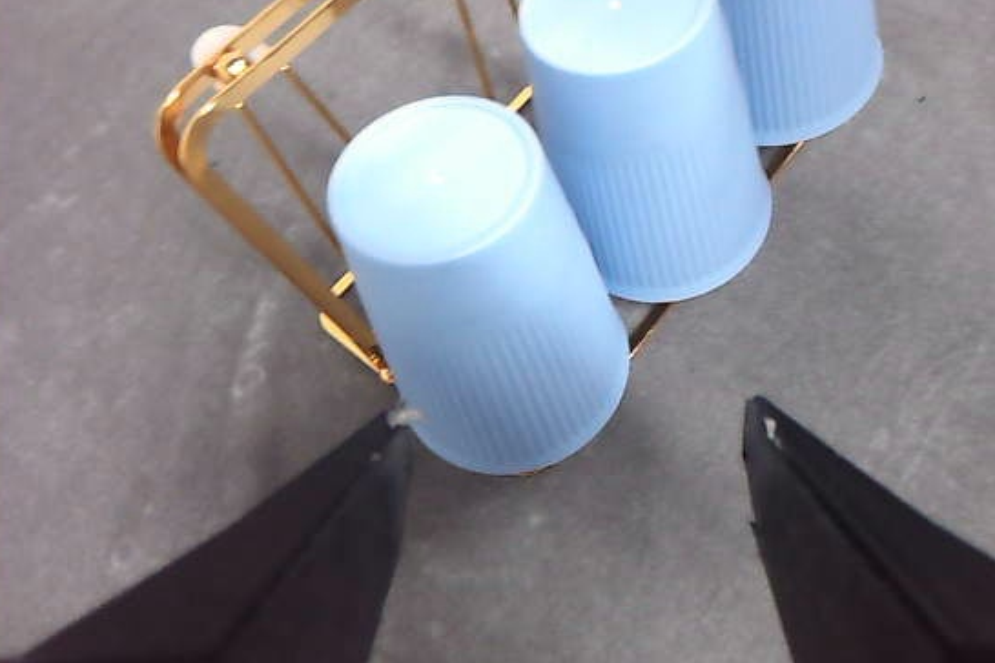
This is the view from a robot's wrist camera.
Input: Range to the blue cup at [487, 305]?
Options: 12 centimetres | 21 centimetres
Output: 21 centimetres
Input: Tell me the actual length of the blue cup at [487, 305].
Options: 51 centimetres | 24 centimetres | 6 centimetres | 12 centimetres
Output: 12 centimetres
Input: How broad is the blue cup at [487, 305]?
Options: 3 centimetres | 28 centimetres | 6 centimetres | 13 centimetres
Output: 6 centimetres
